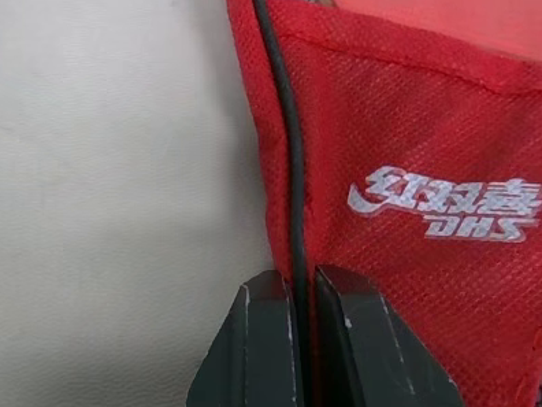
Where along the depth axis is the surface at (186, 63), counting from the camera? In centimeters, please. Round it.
13 cm
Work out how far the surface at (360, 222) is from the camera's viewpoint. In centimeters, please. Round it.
11 cm
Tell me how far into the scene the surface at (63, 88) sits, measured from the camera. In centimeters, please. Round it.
12 cm
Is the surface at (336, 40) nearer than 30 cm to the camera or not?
Yes
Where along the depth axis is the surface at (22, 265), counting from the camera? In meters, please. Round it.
0.10 m
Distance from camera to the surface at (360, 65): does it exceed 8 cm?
Yes
